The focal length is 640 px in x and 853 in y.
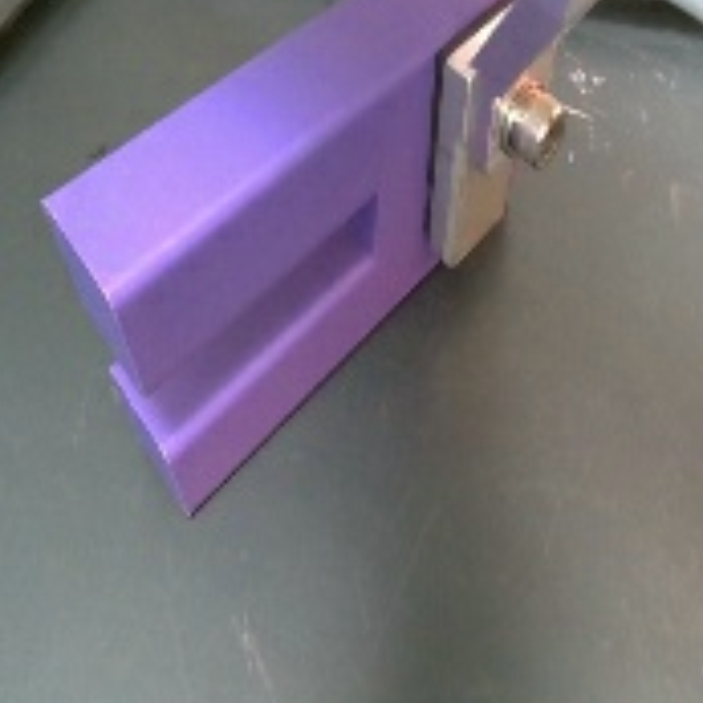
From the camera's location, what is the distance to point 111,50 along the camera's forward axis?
0.207 metres

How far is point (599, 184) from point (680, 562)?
8.0cm

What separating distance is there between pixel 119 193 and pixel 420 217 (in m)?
0.073

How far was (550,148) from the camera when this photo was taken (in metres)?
0.130

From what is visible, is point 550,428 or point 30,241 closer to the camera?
point 550,428

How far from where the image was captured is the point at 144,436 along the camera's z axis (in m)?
0.132

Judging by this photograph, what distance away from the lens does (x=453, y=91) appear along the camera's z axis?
12.7 cm

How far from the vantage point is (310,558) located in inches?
4.80

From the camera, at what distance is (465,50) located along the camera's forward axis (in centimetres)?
12.6

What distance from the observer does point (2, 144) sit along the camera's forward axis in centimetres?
18.7

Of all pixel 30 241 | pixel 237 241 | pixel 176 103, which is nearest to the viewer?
pixel 237 241

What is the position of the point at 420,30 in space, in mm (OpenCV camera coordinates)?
(14, -48, 125)

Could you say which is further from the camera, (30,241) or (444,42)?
(30,241)

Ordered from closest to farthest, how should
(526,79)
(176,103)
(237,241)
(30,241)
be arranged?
(237,241), (526,79), (30,241), (176,103)

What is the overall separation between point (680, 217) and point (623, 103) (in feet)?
0.123

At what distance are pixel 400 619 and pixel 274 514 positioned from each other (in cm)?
2.9

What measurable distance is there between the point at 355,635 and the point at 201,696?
0.089ft

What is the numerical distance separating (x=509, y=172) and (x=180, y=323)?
0.289 feet

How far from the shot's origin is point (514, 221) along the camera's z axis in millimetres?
162

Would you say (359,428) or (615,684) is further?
(359,428)

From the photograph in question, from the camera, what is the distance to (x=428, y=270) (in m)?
0.150

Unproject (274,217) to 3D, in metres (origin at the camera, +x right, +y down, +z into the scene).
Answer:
(-0.013, -0.018, 0.112)

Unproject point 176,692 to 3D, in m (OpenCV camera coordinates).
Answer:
(-0.030, 0.044, 0.112)
